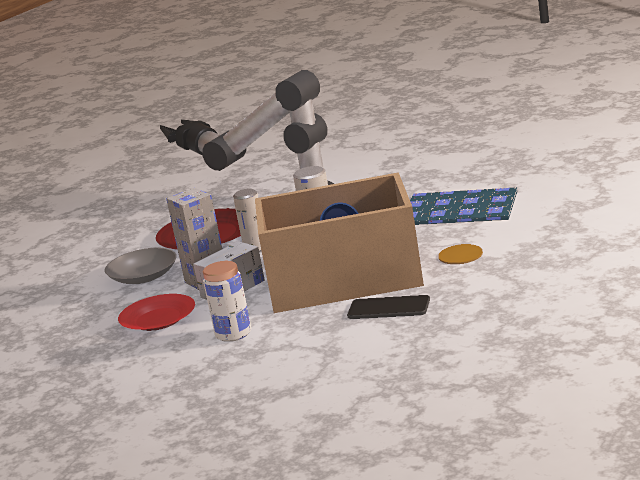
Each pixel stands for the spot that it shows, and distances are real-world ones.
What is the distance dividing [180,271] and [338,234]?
1.556 feet

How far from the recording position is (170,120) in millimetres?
4040

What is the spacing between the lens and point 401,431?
7.276ft

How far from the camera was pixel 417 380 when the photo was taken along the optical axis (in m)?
2.364

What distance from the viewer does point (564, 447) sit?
2097 mm

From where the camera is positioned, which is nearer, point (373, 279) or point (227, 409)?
point (227, 409)

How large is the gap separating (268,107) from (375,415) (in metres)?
1.064

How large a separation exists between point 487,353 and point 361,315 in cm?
30.2

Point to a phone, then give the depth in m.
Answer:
(388, 307), 2.627 m

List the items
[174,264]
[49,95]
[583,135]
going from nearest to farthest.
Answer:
[174,264], [583,135], [49,95]

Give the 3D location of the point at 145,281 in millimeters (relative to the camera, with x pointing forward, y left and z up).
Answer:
(2923, 370, -88)

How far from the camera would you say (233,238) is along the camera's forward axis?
3057mm

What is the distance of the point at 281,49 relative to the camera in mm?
4588

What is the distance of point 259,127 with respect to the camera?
315.8 cm

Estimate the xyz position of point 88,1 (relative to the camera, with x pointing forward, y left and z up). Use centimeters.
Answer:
(586.9, 98.5, 101.5)

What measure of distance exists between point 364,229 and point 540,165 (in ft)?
2.354

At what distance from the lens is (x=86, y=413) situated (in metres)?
2.450

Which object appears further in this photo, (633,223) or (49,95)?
(49,95)

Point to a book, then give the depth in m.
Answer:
(463,206), 3.031 m
